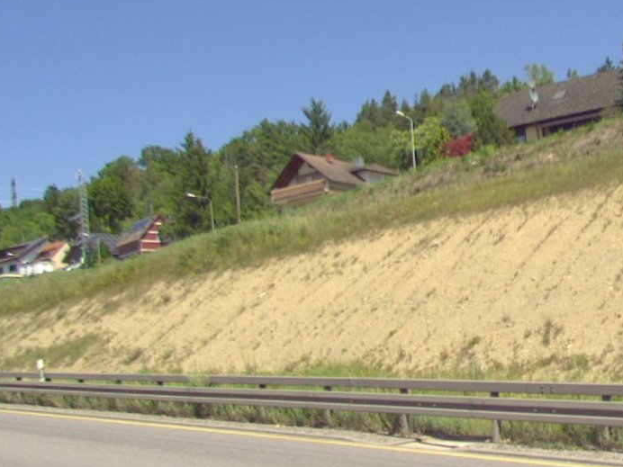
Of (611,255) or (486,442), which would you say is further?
(611,255)

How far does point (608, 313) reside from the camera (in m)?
17.8

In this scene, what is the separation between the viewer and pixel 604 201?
77.8 feet

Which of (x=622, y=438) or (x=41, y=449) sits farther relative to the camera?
(x=41, y=449)

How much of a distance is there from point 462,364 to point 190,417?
18.9 ft

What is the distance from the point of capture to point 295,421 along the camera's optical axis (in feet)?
53.4

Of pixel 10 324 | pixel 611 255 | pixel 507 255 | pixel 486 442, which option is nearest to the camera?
pixel 486 442

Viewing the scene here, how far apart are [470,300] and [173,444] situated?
375 inches

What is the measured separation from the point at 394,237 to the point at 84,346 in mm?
13677

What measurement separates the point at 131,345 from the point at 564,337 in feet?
65.6

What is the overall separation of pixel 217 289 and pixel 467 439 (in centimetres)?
2309

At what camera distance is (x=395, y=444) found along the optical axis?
13.4 metres

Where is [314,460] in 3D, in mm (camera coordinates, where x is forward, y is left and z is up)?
(11975, -38, -2911)

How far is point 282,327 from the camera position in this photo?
91.3 ft

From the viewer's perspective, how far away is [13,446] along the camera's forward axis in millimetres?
15719

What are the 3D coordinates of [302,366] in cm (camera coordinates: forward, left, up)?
(2396, 21, -337)

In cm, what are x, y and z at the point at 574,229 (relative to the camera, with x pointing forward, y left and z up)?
(2280, -681, 19)

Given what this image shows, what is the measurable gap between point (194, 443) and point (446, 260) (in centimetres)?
1242

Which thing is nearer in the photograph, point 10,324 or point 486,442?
point 486,442

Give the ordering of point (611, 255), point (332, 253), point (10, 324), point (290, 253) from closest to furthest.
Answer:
point (611, 255), point (332, 253), point (290, 253), point (10, 324)

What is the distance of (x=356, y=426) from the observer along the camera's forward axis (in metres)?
14.9

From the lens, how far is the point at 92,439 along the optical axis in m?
16.7

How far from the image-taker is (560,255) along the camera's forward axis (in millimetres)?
21774
